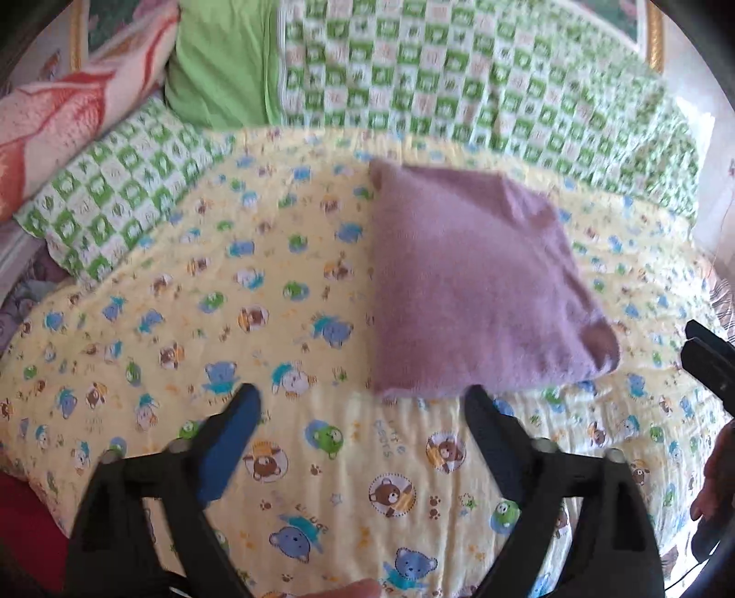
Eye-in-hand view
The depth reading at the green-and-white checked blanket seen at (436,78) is 354 millimeters.
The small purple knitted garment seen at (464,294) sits 201 millimeters from the camera.
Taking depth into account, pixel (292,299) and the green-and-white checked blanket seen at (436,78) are 440 millimeters apart.
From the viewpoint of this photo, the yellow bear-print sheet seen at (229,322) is 242 millimeters away.
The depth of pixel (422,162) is 403 millimeters.
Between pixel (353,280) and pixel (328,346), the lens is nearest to pixel (328,346).
